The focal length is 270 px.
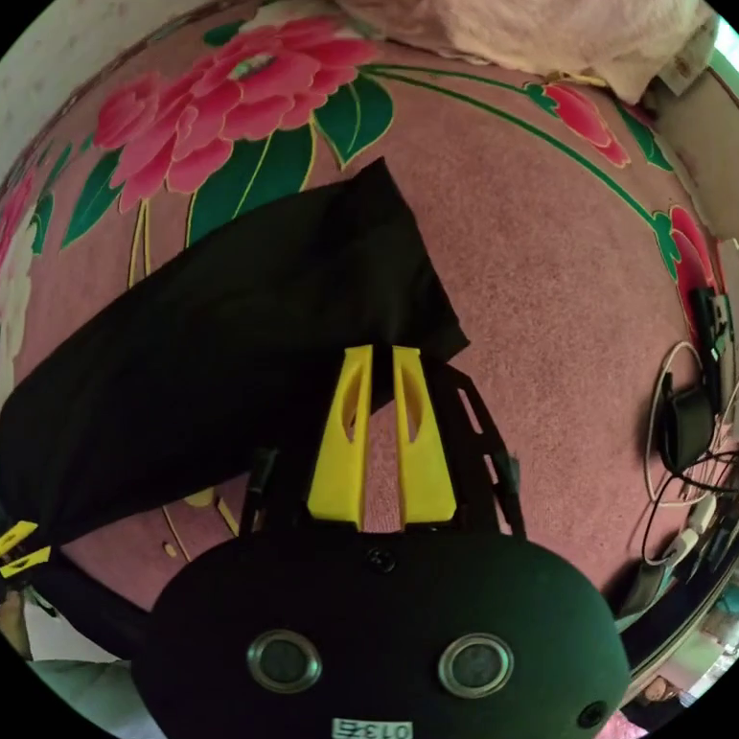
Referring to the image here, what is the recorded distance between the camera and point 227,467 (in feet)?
0.74

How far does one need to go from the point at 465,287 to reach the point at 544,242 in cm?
11.1

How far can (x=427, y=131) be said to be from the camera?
0.23 metres

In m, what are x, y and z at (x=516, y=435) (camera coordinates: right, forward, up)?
(0.132, 0.218, -0.061)

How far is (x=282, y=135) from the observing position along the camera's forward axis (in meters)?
0.24

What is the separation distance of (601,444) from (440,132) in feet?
1.30

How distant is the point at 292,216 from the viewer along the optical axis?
0.762 ft

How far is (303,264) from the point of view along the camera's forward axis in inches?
8.85

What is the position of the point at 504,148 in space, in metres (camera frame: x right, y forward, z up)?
(0.162, 0.230, 0.266)

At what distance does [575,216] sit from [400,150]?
218 millimetres

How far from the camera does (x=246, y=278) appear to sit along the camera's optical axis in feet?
0.74

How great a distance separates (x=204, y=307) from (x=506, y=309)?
0.928ft

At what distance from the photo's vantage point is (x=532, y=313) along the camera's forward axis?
0.22 m

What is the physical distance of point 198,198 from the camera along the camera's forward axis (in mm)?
245

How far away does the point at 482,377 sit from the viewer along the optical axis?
0.22 metres

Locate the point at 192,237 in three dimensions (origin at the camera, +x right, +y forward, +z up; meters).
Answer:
(-0.201, 0.242, 0.145)

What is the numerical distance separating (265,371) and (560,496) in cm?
31.0

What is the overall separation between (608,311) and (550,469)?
182 millimetres
